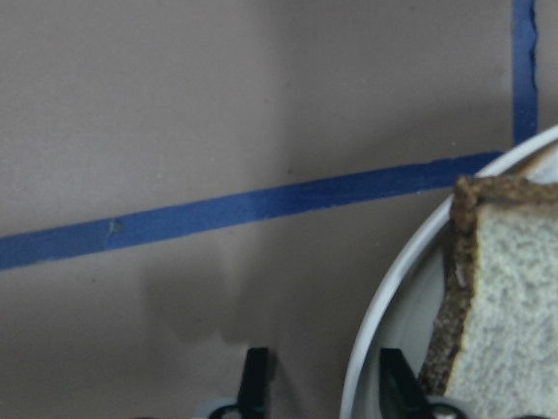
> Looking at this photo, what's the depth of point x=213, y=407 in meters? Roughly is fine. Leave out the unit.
0.12
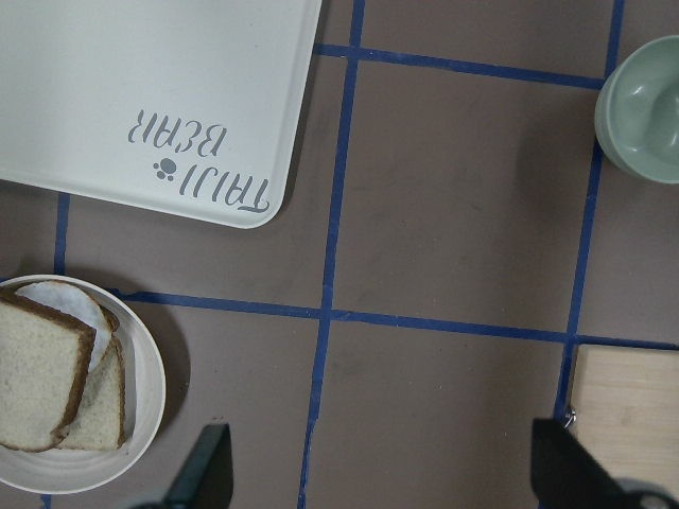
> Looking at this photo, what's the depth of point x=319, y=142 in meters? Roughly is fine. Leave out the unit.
0.45
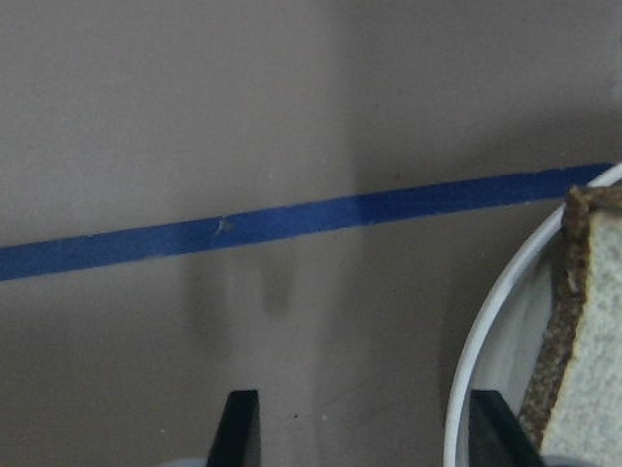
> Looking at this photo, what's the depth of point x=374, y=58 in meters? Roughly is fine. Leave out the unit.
0.18
